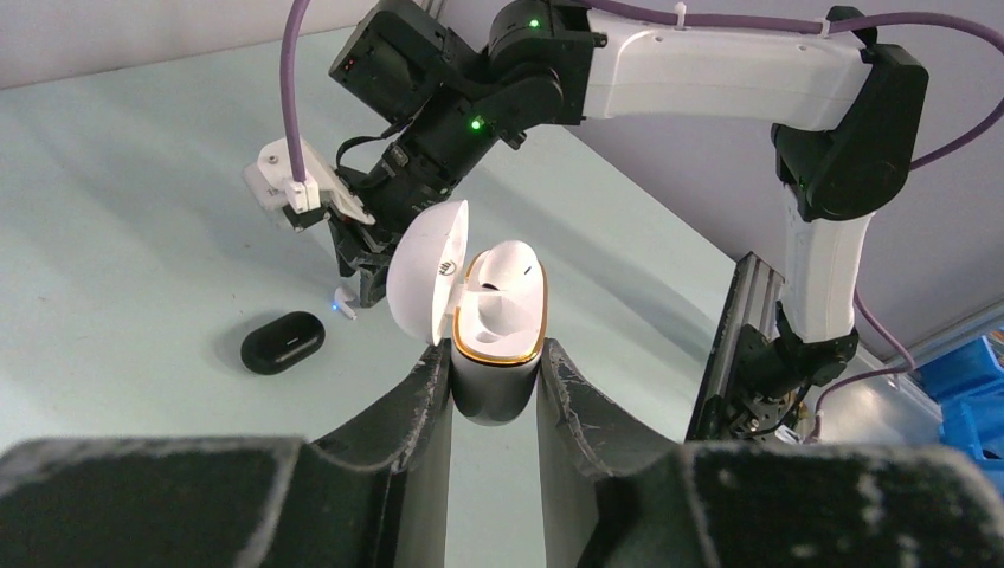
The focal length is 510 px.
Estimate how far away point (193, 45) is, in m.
0.578
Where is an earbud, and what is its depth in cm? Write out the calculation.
Pixel: (510, 259)
Opposite edges: (488, 252), (523, 280)
Size in the image = √((523 − 488)² + (280 − 252)²) = 45 px
Actual size ≈ 1.3 cm
Depth = focal length × actual size / size in the image = 510 × 1.3 / 45 = 14.7 cm
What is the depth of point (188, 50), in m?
0.575
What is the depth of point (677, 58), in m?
0.322
